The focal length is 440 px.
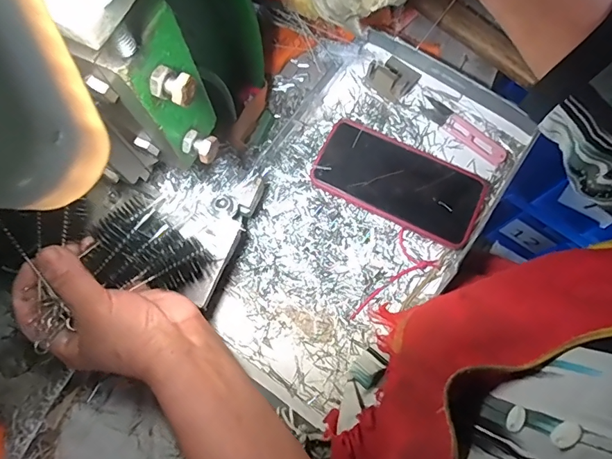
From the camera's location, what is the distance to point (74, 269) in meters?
0.29

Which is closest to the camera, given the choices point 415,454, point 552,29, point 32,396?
point 415,454

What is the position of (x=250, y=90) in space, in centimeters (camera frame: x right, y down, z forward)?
(-5.5, -13.6, 43.4)

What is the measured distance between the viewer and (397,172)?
0.42 meters

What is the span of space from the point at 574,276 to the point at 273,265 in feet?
0.83

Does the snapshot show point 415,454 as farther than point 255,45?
No

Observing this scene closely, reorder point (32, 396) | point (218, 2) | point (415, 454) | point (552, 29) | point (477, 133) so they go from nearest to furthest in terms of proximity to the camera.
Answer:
point (415, 454), point (552, 29), point (218, 2), point (32, 396), point (477, 133)

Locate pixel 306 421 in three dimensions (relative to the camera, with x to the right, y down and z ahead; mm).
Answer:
(0, 162, 373)

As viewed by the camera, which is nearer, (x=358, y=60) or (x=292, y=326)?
(x=292, y=326)

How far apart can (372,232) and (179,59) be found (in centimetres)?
26.5

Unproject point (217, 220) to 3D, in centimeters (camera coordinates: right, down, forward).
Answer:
(-7.2, -0.7, 36.2)

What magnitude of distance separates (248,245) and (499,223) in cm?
82.2

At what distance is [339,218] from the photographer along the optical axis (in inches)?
16.80

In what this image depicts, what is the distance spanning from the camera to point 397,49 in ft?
1.52

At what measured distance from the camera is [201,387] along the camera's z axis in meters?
0.28

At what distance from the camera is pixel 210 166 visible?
14.55 inches

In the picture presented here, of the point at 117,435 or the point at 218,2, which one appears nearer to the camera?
the point at 218,2

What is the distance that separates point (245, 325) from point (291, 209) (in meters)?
0.12

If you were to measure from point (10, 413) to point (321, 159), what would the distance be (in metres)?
0.36

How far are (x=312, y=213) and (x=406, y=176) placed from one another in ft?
0.32

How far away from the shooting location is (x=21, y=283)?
0.29 meters

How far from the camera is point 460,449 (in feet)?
0.71

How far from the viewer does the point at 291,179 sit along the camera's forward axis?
0.42m
